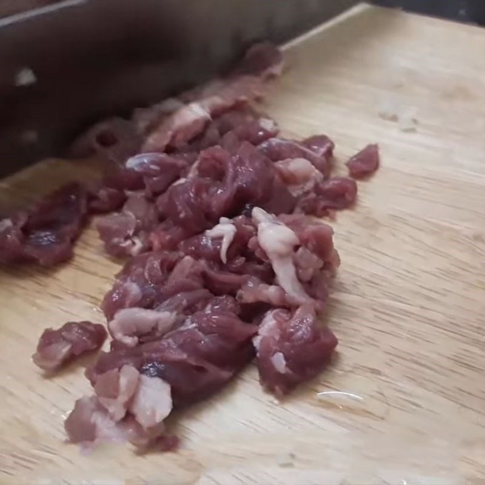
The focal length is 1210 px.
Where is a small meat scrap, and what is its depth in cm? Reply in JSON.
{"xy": [121, 411], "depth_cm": 43.2}
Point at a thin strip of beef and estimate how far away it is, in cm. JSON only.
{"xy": [190, 354], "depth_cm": 44.3}
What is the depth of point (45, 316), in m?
0.483
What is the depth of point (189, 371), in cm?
44.2
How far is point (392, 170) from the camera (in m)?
0.554
